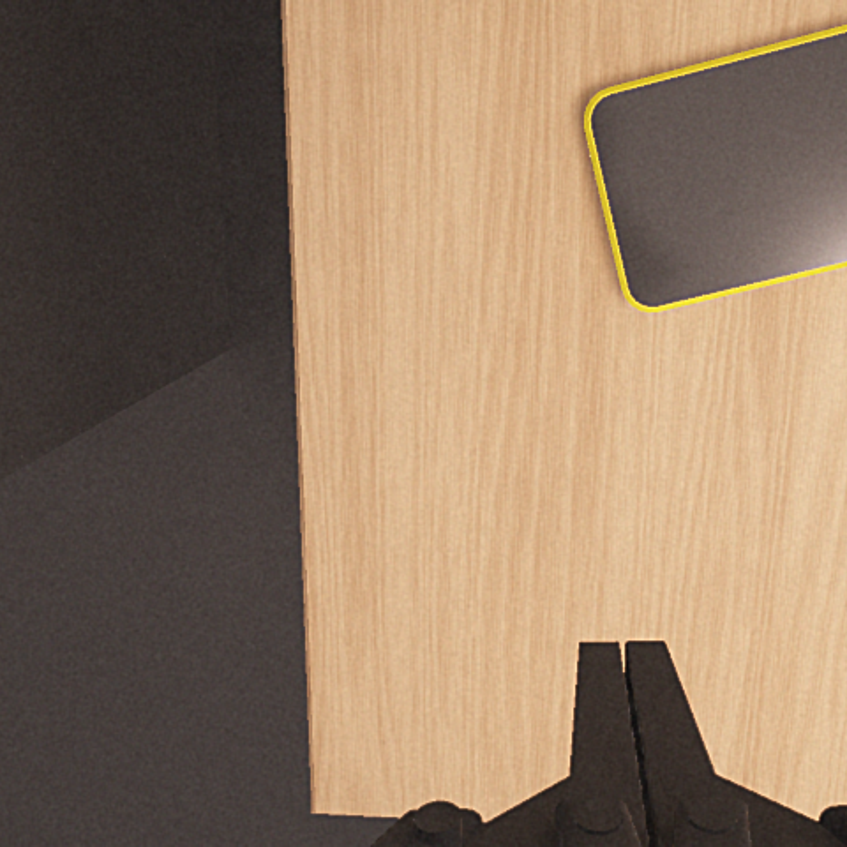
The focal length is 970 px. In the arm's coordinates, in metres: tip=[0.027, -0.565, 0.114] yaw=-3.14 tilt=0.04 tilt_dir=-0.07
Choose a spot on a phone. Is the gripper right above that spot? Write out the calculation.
Phone: at (839, 149)
Where the gripper would land: (600, 366)
Gap right in the picture ≈ 0.070 m
Gap up in the picture ≈ 0.069 m
Picture right, in the arm's axes = (cos(yaw), sin(yaw)) = (cos(-3.14), sin(-3.14)) = (-1.000, -0.002)
Picture up, in the arm's axes = (-sin(yaw), cos(yaw)) = (0.002, -1.000)
Move = gap right × picture right + gap up × picture up = 0.070 × (-1.000, -0.002) + 0.069 × (0.002, -1.000) = (-0.070, -0.069) m
Goal = tip + move = (0.027, -0.565) + (-0.070, -0.069) = (-0.043, -0.634) m
Distance to move = √((-0.070)² + (-0.069)²) = 0.098 m
Lined up (within 0.02 m)? 0.098 ≥ 0.02, so no
